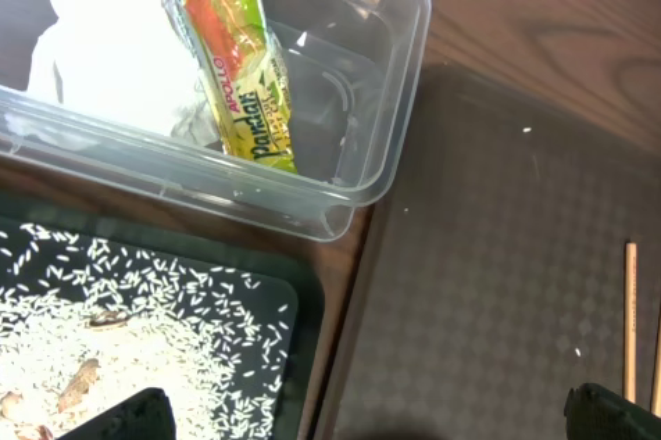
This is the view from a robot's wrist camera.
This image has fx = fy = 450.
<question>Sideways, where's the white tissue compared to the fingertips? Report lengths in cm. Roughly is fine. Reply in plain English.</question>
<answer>About 15 cm to the left, I think.</answer>
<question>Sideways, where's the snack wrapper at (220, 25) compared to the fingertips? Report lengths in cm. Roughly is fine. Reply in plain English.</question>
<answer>About 8 cm to the left, I think.</answer>
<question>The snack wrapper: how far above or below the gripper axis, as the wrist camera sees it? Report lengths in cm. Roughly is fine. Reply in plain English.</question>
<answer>Nudge it 7 cm up.</answer>
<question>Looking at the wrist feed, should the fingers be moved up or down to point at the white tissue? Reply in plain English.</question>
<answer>It's up.</answer>
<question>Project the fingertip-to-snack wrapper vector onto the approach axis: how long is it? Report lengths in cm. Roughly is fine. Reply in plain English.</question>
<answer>Approx. 22 cm.</answer>
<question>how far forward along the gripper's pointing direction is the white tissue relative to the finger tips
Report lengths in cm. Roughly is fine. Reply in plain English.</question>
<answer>22 cm from the fingertips.</answer>
